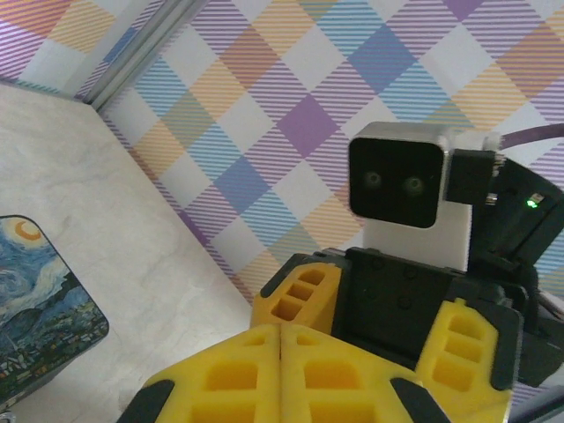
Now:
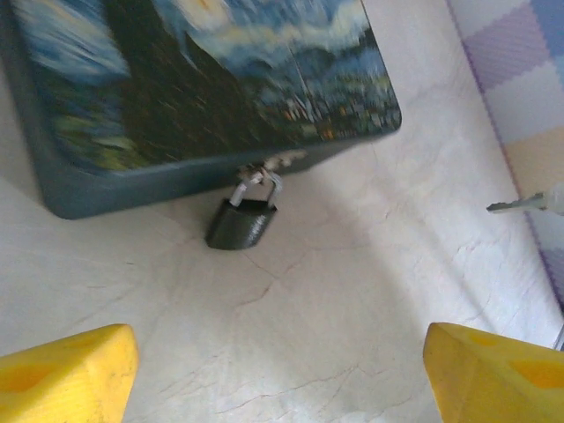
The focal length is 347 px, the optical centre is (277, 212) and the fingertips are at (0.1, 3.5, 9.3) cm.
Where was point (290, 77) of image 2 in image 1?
[0, 345]
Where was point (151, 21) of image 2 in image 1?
out of view
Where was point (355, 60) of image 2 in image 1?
[60, 303]
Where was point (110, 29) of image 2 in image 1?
out of view
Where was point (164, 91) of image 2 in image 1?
out of view
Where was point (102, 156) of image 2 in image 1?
out of view
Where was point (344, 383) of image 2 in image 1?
out of view
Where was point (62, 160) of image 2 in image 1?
out of view
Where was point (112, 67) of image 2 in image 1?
out of view
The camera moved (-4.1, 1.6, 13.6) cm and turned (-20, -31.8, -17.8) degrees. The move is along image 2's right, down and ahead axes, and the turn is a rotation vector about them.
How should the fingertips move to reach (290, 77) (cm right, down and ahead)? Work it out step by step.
Match in image 1: (0, 345)
Lens distortion: small
Corrected for the turn = (0, 345) rotated by (20, 31.8, 17.8) degrees = (235, 161)
Parallax in y = 161 - 77 = 84 px
Pixels from centre = 161 - 212 = -51 px
Depth = (focal length × move down - pixels from centre × move ahead) / parallax = (347 × 1.6 - (-51) × 13.6) / 84 = (555.2 - (-693.6)) / 84 = 1248.8 / 84 = 14.9 cm
Right of the camera = (x - centre x) × depth / focal length = (290 - 277) × 14.9 / 347 = 0.6 cm
Down from the camera = (y - centre y) × depth / focal length = (77 - 212) × 14.9 / 347 = -5.8 cm
From the fingertips = (right, down, depth) - fingertips = (0.6, -5.8, 14.9) - (0.1, 3.5, 9.3) = (0.5, -9.3, 5.6) cm
Would closing now pinch that exact spot? no
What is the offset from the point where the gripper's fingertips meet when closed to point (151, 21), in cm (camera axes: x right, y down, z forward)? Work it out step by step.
Match in image 1: out of view, so can't triangulate
Depth by eye ≈ 11.3 cm
Right of the camera = (x - centre x) × depth / focal length = (151 - 277) × 11.3 / 347 = -4.1 cm
Down from the camera = (y - centre y) × depth / focal length = (21 - 212) × 11.3 / 347 = -6.2 cm
From the fingertips = (right, down, depth) - fingertips = (-4.1, -6.2, 11.3) - (0.1, 3.5, 9.3) = (-4.2, -9.7, 2.0) cm
Would closing now pinch that exact spot? no
